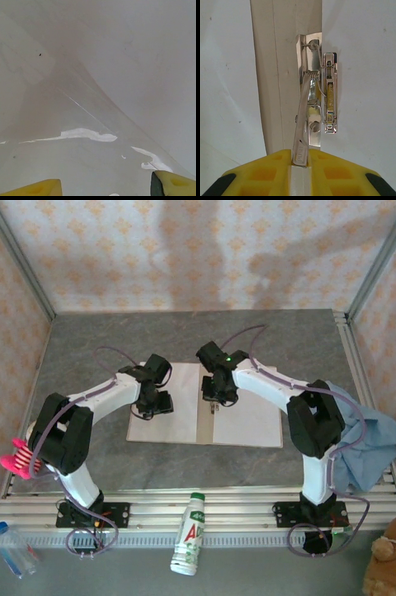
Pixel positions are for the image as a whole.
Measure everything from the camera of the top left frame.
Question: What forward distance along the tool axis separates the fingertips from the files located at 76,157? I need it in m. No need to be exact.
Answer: 0.03 metres

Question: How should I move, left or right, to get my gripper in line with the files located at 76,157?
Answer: left

